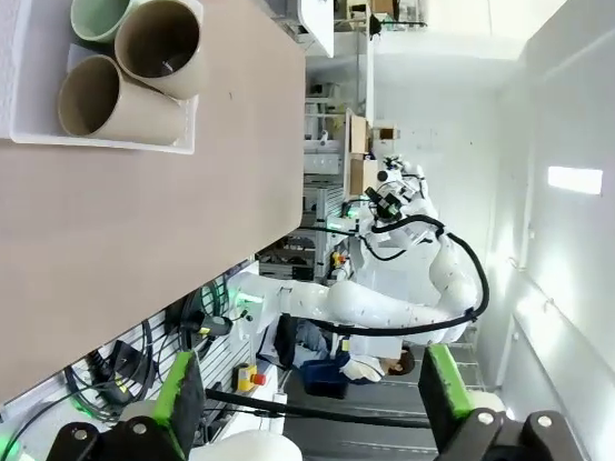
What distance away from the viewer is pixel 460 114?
5164 mm

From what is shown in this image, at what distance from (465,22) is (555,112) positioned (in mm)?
1727

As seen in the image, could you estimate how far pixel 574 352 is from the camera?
3.109m

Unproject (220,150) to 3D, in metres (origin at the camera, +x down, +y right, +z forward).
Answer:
(-0.186, -0.200, 0.909)

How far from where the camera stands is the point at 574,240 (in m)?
3.382

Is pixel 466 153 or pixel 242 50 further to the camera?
pixel 466 153

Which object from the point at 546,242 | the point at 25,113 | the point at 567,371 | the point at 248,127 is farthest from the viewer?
the point at 546,242

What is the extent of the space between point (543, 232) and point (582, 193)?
861mm

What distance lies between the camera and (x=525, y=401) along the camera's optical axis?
3908 mm

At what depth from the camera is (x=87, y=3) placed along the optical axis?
0.377m

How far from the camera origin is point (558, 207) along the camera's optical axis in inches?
147.34

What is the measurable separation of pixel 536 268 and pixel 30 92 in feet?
15.936

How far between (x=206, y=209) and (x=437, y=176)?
16.885 feet

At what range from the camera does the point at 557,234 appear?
146.58 inches

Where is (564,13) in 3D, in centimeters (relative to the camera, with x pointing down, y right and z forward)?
(-242.4, 289.1, 339.3)

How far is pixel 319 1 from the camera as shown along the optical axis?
56.26 inches

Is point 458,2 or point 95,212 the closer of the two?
point 95,212

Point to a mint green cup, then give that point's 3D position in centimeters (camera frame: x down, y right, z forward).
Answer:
(101,2), at (-27.8, -24.6, 38.9)
